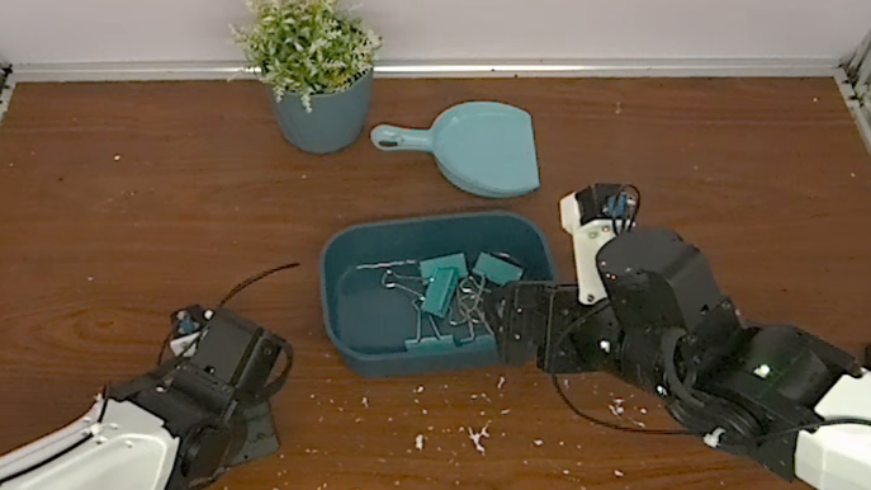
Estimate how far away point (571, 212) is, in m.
0.734
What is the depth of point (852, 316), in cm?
100.1
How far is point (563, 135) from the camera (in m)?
1.167
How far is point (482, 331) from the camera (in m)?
0.978
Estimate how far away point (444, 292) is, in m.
0.993
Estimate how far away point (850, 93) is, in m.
1.241
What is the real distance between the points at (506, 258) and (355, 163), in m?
0.233
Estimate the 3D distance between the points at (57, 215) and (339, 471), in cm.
46.9
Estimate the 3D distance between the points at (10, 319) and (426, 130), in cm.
52.7
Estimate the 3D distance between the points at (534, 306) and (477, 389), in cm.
26.7
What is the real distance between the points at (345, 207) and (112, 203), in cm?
28.1
